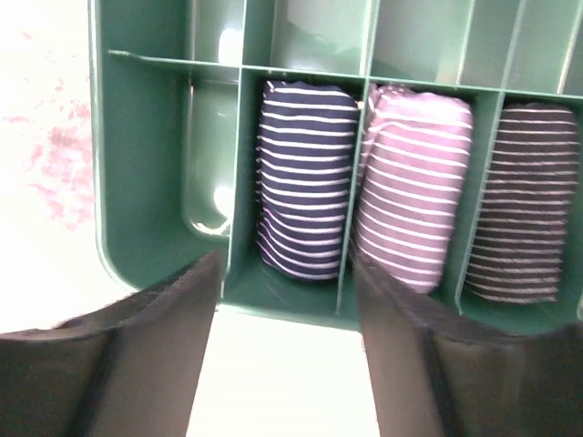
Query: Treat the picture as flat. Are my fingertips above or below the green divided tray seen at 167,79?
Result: below
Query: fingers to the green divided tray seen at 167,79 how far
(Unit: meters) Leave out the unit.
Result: 0.139
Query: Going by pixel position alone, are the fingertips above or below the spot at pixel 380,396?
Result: above
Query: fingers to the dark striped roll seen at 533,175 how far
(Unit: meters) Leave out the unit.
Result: 0.128
